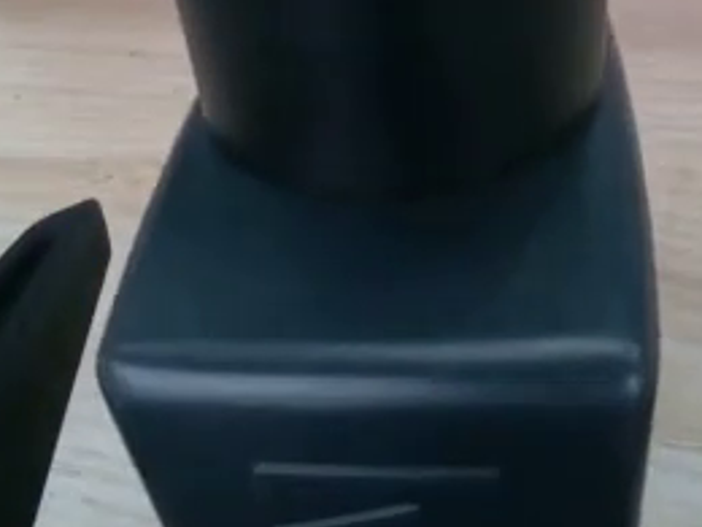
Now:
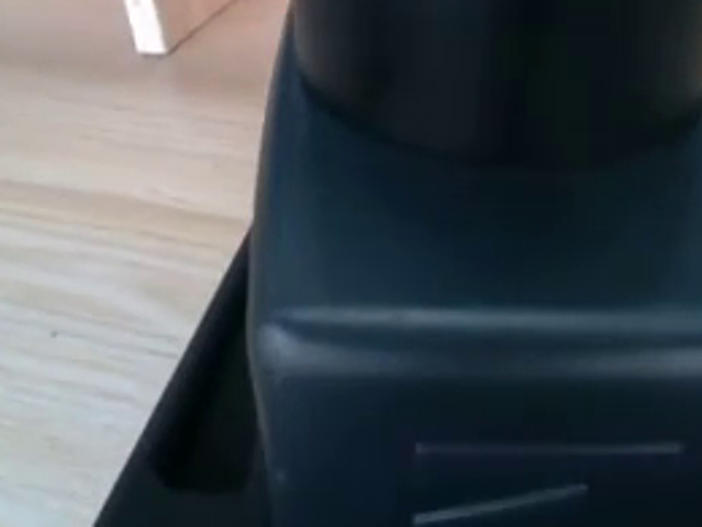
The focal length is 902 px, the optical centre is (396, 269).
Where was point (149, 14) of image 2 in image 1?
out of view
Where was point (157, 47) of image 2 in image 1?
out of view
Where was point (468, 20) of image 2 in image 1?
on the gripper
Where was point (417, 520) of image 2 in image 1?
on the gripper
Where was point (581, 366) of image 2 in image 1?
on the gripper
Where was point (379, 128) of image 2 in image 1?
on the gripper
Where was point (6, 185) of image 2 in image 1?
out of view
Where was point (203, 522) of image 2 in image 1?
on the gripper
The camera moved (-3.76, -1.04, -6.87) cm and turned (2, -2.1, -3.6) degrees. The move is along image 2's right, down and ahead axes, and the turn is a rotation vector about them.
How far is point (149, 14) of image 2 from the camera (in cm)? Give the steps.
Match in image 1: out of view, so can't triangulate
Estimated depth ≈ 44.3 cm
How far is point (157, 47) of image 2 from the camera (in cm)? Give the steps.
Match in image 1: out of view, so can't triangulate
Estimated depth ≈ 44.9 cm
